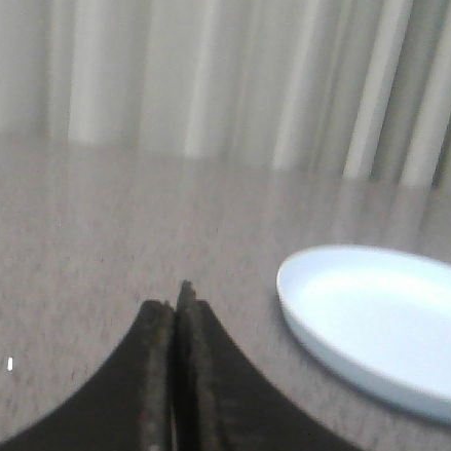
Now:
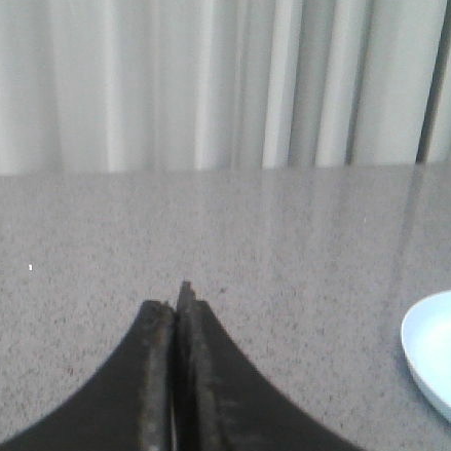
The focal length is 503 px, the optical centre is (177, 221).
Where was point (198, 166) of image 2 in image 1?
[276, 163]
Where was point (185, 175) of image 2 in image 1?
[262, 168]
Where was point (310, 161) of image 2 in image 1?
[395, 177]
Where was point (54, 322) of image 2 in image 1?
[124, 252]
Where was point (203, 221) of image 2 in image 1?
[280, 203]
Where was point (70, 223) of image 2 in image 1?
[144, 184]
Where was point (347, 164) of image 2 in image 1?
[434, 186]
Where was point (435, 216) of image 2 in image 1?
out of view
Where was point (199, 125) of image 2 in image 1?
[284, 120]
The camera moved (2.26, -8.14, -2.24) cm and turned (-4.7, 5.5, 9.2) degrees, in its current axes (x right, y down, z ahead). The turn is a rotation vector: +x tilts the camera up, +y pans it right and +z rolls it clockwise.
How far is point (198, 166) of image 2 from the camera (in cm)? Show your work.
Match in image 1: (276, 163)
Lens distortion: small
Corrected for the turn = (276, 163) rotated by (4.7, -5.5, -9.2) degrees = (214, 111)
Parallax in y = 111 - 166 = -55 px
Pixels from centre = 111 - 221 = -110 px
Depth = (focal length * move down - pixels from centre * move ahead) / parallax = (503 * (-8.14) - (-110) * (-2.24)) / (-55) = (-4094.42 - 246.4) / (-55) = -4340.82 / (-55) = 78.9 cm
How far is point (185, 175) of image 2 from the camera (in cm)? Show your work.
Match in image 1: (262, 168)
Lens distortion: small
Corrected for the turn = (262, 168) rotated by (4.7, -5.5, -9.2) degrees = (201, 118)
Parallax in y = 118 - 175 = -57 px
Pixels from centre = 118 - 221 = -103 px
Depth = (focal length * move down - pixels from centre * move ahead) / parallax = (503 * (-8.14) - (-103) * (-2.24)) / (-57) = (-4094.42 - 230.72) / (-57) = -4325.14 / (-57) = 75.9 cm
